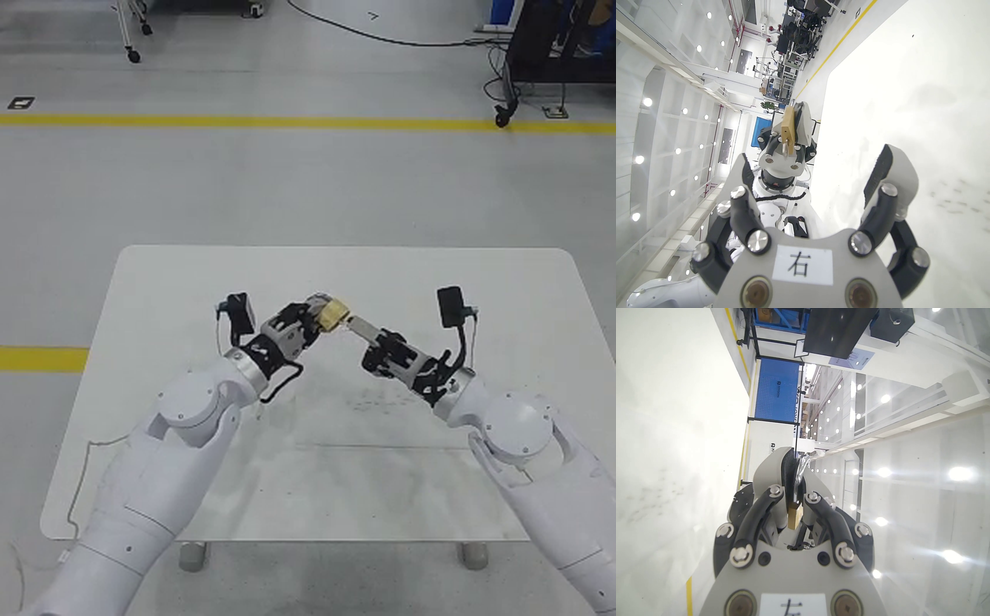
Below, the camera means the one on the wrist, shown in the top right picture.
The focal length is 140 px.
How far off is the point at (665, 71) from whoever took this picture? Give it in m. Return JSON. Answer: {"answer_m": 2.866}
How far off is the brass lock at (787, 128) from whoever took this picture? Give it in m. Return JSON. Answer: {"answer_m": 0.141}
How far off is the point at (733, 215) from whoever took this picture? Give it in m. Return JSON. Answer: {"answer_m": 0.069}
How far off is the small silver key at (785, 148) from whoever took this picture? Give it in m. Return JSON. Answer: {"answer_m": 0.151}
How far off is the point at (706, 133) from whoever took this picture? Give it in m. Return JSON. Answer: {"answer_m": 5.154}
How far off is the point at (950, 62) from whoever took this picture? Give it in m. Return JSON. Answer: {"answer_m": 0.181}
